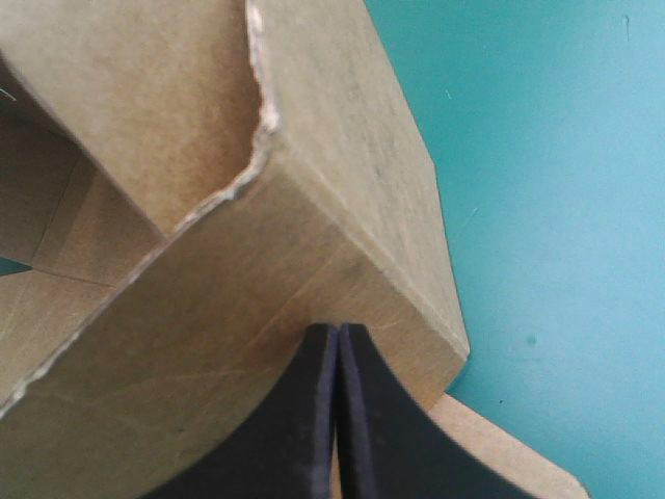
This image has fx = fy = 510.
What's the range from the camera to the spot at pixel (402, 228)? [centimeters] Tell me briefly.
Maybe 15.9 centimetres.
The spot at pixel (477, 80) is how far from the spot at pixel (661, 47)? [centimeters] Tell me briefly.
I get 8.8 centimetres.
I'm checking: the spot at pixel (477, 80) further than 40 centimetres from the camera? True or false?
false
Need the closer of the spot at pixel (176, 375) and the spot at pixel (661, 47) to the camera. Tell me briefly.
The spot at pixel (176, 375), by the look of it.
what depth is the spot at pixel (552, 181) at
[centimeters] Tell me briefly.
The depth is 25.2 centimetres.
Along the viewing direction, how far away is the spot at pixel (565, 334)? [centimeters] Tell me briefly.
22.4 centimetres, roughly.
